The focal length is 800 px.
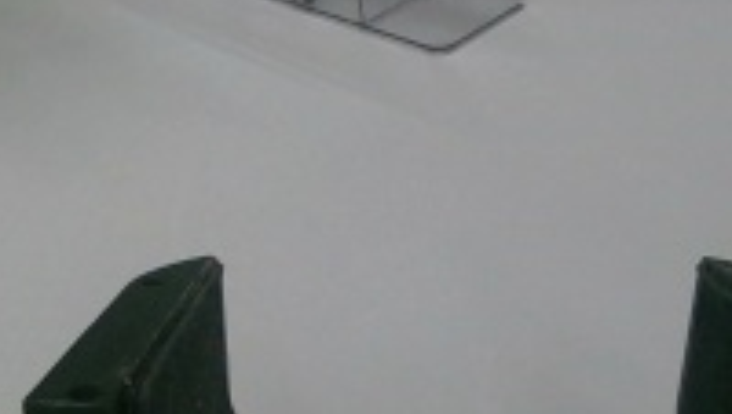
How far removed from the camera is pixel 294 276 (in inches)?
8.78

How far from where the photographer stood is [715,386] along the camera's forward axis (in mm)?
93

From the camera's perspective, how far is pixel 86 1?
0.389 meters

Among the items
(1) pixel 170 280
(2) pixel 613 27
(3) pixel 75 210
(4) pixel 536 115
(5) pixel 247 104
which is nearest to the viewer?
(1) pixel 170 280

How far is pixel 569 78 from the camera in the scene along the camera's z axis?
295 mm

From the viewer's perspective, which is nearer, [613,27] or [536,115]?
[536,115]

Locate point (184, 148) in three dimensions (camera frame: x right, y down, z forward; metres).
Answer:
(-0.063, -0.020, 0.282)

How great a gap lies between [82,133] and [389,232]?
0.426 feet

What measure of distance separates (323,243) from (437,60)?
4.47 inches

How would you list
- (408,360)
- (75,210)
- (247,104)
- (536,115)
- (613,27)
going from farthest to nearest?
1. (613,27)
2. (247,104)
3. (536,115)
4. (75,210)
5. (408,360)

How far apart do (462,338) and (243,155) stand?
11.3 cm

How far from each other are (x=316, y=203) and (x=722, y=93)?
0.486ft

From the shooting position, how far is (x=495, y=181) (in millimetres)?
251

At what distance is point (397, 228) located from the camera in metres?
0.236

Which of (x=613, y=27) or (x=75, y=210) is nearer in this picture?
(x=75, y=210)

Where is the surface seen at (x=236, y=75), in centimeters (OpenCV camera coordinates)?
(-5.1, -5.1, 32.1)

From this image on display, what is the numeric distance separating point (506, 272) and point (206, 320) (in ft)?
0.437

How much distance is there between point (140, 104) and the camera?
308mm

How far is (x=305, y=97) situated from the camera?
30.3 cm

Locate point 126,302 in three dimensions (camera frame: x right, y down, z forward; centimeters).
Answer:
(-2.8, 1.1, 9.2)

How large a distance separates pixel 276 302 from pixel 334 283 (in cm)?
1.7

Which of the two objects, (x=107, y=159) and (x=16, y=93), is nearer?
(x=107, y=159)

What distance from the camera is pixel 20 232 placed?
250 millimetres
